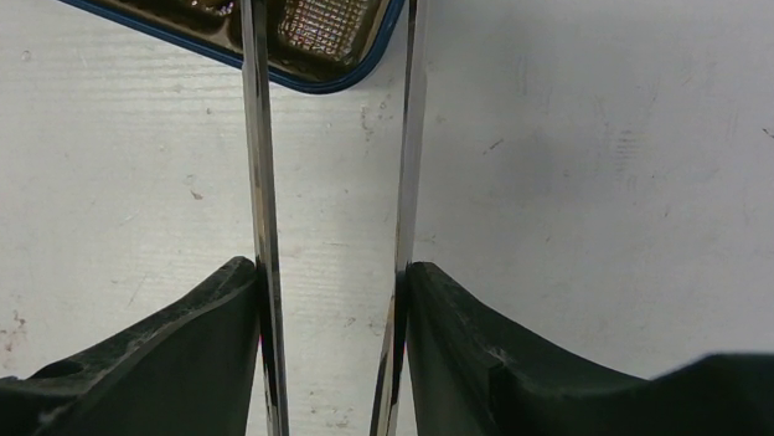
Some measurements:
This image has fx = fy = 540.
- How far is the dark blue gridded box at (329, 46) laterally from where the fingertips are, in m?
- Roughly 0.002 meters left.
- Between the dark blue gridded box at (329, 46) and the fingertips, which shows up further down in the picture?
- In the picture, the fingertips appear further down.
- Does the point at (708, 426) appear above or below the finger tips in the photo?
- The point at (708, 426) appears below the finger tips in the photo.
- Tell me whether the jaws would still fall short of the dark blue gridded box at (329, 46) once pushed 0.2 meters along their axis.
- nope
